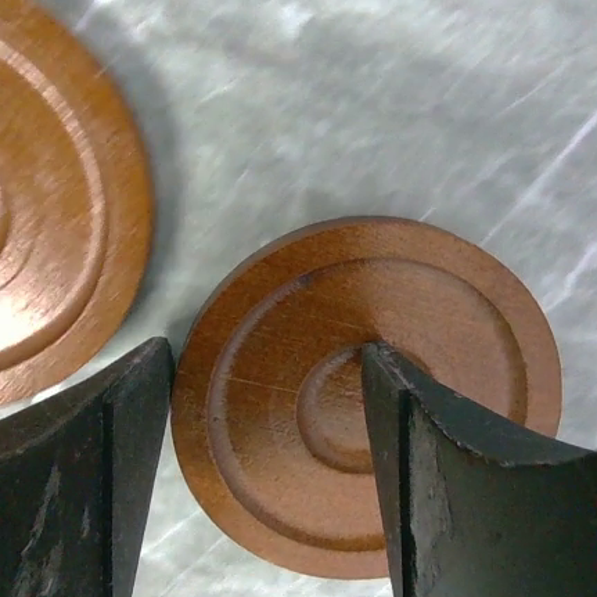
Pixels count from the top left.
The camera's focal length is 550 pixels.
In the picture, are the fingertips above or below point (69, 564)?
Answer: Above.
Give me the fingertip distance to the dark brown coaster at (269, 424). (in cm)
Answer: Around 2.4 centimeters.
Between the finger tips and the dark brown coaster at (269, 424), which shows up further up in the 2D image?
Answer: The finger tips.
